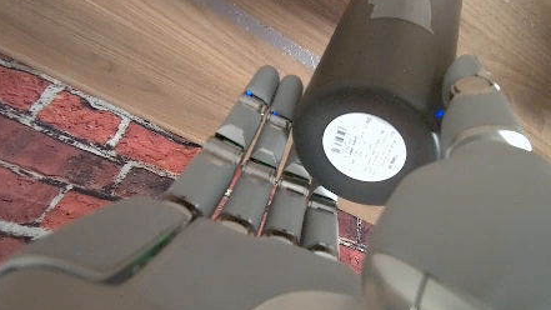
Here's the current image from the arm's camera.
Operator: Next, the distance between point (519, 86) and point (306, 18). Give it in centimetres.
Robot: 25.2 cm
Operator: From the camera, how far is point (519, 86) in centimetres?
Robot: 28.2 cm
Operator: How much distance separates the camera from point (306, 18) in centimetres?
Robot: 30.6 cm
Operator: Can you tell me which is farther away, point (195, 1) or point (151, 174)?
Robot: point (151, 174)
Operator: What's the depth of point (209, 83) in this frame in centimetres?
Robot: 41.7 cm
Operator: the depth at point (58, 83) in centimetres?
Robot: 50.8 cm
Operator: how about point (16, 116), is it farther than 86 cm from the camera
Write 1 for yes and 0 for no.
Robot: 0
